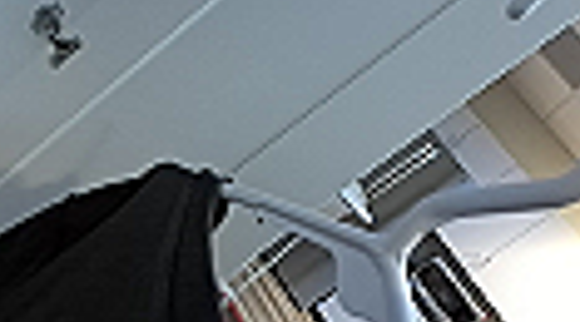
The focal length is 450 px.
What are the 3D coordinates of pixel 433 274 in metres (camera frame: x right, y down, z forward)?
(1.194, 0.946, 3.622)

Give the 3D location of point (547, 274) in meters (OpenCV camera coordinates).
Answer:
(2.049, 0.906, 3.435)

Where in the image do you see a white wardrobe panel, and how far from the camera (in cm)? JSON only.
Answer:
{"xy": [265, 42], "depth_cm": 54.8}

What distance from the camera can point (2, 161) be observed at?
60.2cm

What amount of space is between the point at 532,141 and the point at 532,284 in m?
1.162

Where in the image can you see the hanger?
(473, 195)

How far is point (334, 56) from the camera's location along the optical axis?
53.0 cm

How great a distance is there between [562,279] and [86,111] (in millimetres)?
3848

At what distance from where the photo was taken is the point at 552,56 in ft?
10.131

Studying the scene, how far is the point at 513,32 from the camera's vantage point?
490 millimetres

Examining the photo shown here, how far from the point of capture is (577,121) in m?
3.234

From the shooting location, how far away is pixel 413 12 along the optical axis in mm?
516

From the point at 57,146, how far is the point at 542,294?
381.2cm

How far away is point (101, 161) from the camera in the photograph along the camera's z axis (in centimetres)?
57.4

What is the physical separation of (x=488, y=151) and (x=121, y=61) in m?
3.567

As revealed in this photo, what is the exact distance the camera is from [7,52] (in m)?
0.625

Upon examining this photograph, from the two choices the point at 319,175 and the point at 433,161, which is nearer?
the point at 319,175

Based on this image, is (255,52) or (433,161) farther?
(433,161)

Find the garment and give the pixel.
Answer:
(76, 304)
